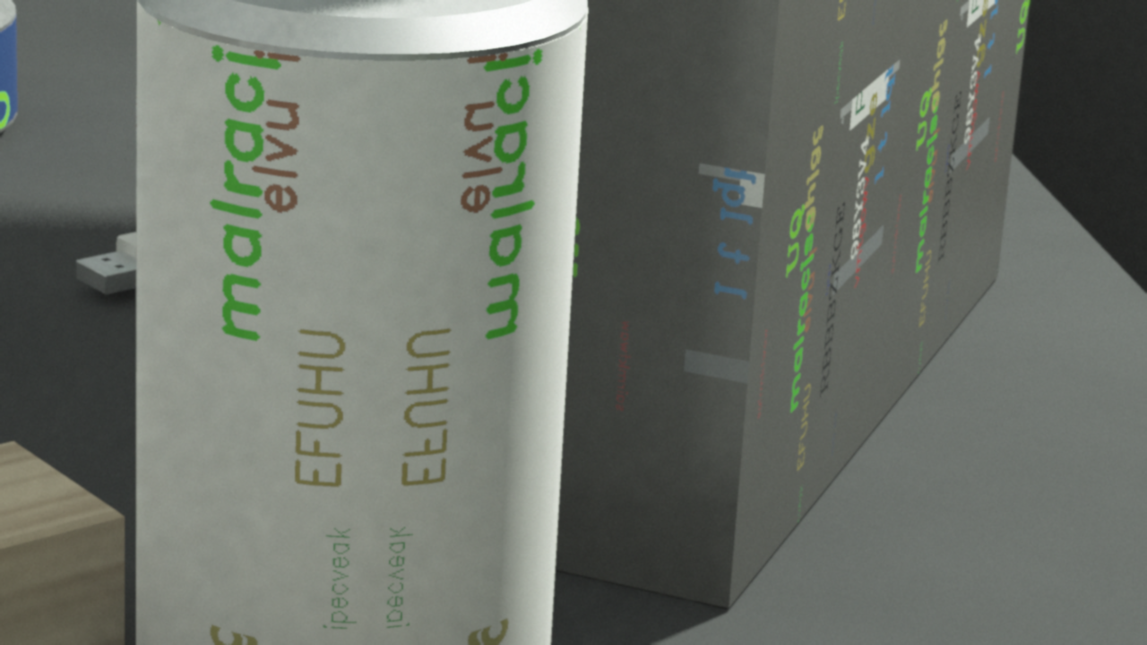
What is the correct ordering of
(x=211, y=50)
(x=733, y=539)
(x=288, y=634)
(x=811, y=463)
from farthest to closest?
(x=811, y=463), (x=733, y=539), (x=288, y=634), (x=211, y=50)

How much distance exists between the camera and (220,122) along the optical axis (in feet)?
1.312

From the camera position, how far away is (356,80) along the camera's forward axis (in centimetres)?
39.3

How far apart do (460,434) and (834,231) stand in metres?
0.130

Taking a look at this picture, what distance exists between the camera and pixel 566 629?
0.493 m

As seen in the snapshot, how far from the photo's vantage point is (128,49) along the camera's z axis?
0.820m

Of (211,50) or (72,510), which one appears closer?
(211,50)

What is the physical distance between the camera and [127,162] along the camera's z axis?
0.722m

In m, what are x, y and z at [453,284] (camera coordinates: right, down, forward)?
(-0.017, -0.005, 0.407)

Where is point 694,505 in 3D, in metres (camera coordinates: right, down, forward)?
(0.021, 0.032, 0.499)

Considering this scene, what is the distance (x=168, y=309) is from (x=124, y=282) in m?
0.213

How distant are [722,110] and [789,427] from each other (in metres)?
0.072

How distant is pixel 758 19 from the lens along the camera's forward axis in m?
0.466

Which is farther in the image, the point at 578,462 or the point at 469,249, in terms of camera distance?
the point at 578,462

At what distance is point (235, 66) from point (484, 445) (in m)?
0.068

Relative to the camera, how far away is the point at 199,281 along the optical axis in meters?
0.411

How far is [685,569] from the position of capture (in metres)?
0.503

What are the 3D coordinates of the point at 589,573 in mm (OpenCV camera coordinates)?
(3, 45, 511)

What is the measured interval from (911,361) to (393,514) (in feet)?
0.698

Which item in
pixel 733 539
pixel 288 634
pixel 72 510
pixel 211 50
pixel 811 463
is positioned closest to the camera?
pixel 211 50

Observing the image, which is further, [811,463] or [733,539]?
[811,463]

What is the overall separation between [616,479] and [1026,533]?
8.8 centimetres

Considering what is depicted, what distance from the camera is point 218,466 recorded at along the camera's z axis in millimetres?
418
